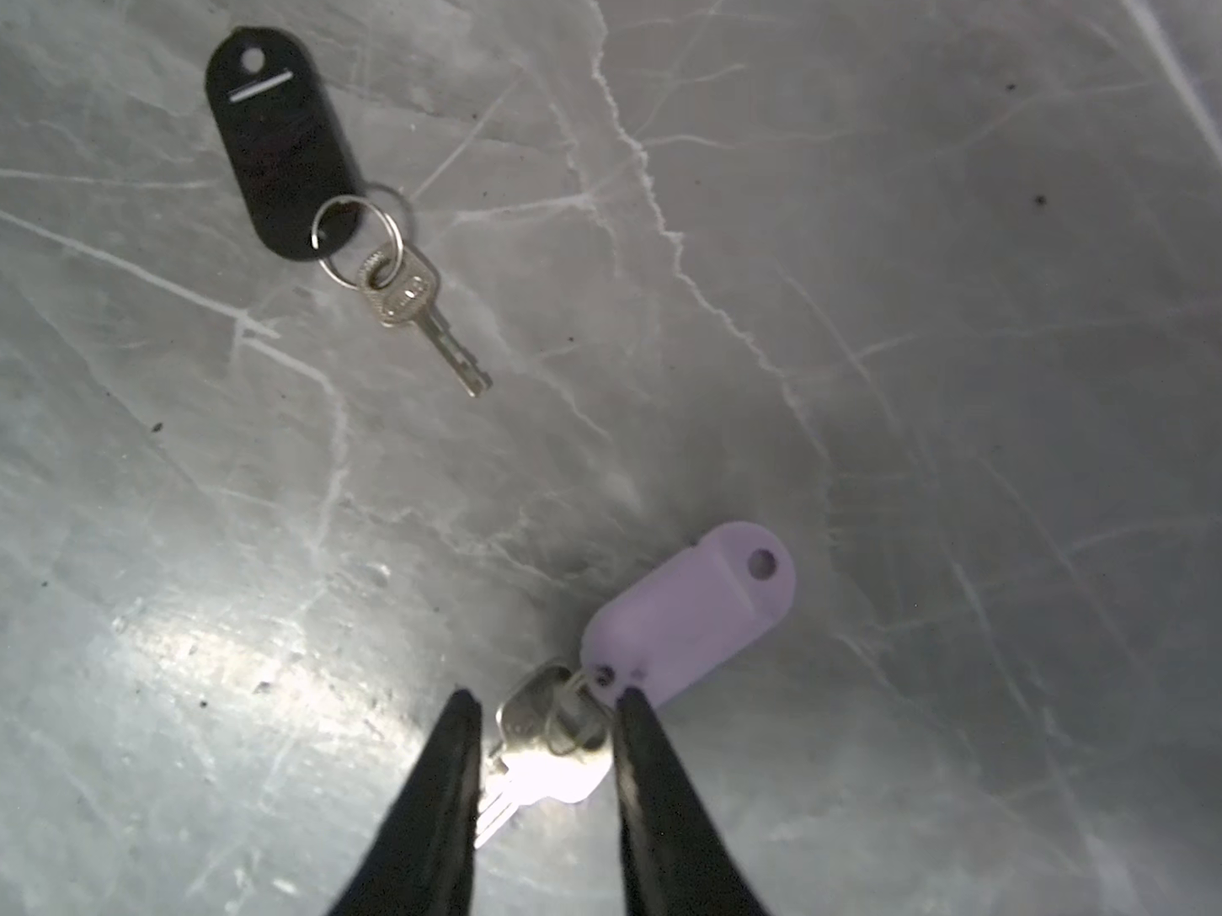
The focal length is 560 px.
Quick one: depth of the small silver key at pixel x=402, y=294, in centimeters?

11.8 centimeters, roughly.

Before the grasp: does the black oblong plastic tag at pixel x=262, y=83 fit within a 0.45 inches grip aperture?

no

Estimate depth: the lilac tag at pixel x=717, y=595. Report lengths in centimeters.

The depth is 11.8 centimeters.

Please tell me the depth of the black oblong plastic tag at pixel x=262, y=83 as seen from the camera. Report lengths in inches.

Somewhere near 4.7 inches.

